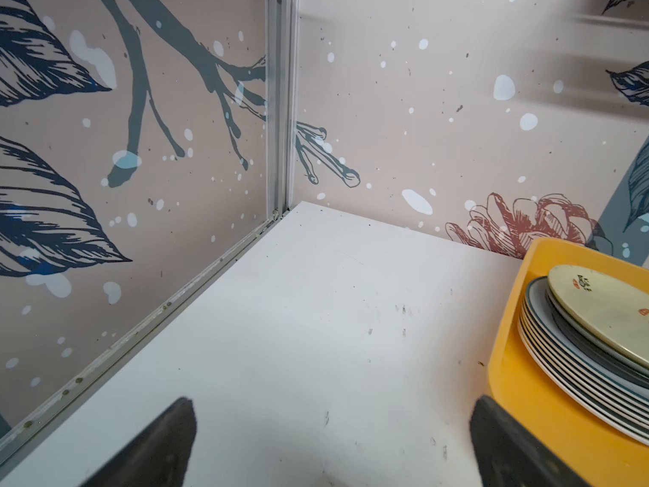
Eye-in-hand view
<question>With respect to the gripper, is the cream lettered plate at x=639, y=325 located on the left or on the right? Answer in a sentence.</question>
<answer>The answer is right.</answer>
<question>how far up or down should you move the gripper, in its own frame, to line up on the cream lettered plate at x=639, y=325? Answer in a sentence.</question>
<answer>It's 11.9 centimetres down.</answer>
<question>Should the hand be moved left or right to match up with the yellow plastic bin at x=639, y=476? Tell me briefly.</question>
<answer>Right.</answer>
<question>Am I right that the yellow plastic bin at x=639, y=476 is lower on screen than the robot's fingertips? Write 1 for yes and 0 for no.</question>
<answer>1.</answer>
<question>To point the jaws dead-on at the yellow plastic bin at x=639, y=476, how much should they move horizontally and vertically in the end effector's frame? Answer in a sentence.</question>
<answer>Move 24.9 centimetres right and 17.2 centimetres down.</answer>
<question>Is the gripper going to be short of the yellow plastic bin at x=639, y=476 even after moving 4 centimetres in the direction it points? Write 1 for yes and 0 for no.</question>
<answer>1</answer>
